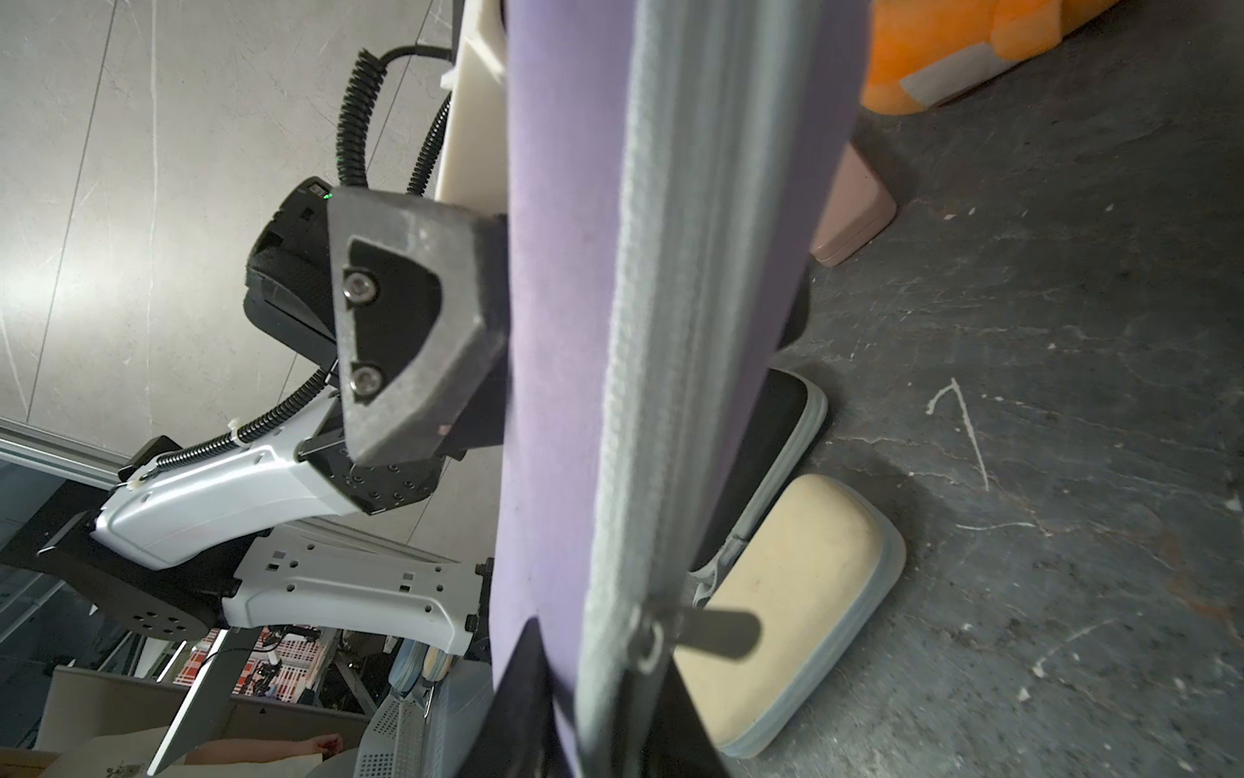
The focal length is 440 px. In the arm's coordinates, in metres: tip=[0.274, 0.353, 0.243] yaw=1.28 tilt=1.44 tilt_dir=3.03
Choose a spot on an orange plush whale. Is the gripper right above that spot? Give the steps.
Orange plush whale: pixel (943, 44)
Going straight down, the gripper lands: below the picture
Gap right in the picture ≈ 0.205 m
Gap up in the picture ≈ 0.340 m
Picture right, in the arm's axes = (cos(yaw), sin(yaw)) = (cos(1.28), sin(1.28)) = (0.287, 0.958)
Picture up, in the arm's axes = (-sin(yaw), cos(yaw)) = (-0.958, 0.287)
Move = gap right * picture right + gap up * picture up = 0.205 * (0.287, 0.958) + 0.340 * (-0.958, 0.287) = (-0.267, 0.294) m
New position = tip + move = (0.274, 0.353) + (-0.267, 0.294) = (0.007, 0.647) m
Distance to move = sqrt((-0.267)^2 + 0.294^2) = 0.397 m
Lined up (within 0.02 m)? 0.397 >= 0.02, so no
